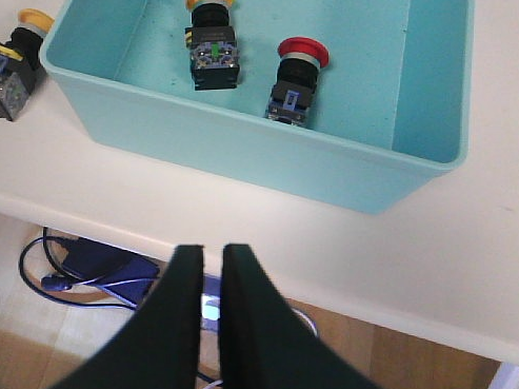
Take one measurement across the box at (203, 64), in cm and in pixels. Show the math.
Physical size ≈ 24.1 cm
Edges: (44, 64), (468, 64)
Size in pixels = 468 - 44 = 424 px
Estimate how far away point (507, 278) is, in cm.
35.2
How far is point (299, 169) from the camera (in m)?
0.321
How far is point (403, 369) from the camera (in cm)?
108.1
